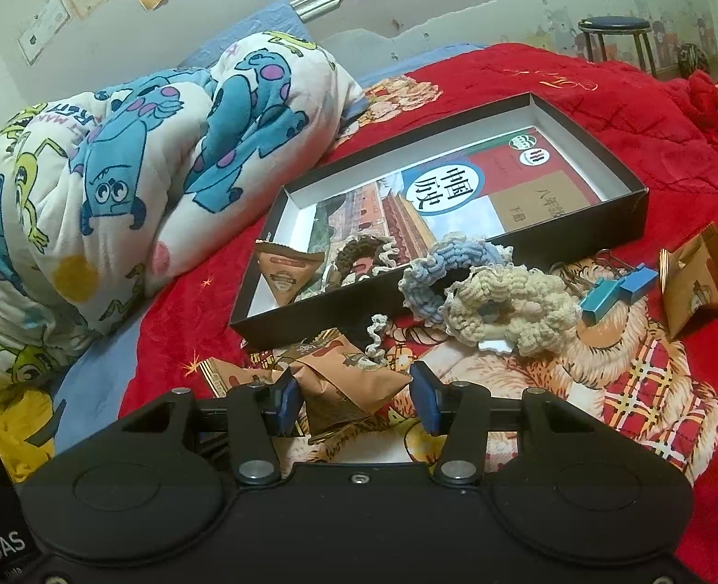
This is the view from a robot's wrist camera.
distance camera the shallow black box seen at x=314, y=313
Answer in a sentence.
From where the picture was taken, the shallow black box seen at x=314, y=313 is about 242 millimetres away.
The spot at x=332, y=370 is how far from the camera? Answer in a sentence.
Judging by eye, the spot at x=332, y=370 is 130 millimetres from the camera.
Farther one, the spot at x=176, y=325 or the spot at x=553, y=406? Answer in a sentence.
Looking at the spot at x=176, y=325 and the spot at x=553, y=406, the one further back is the spot at x=176, y=325.
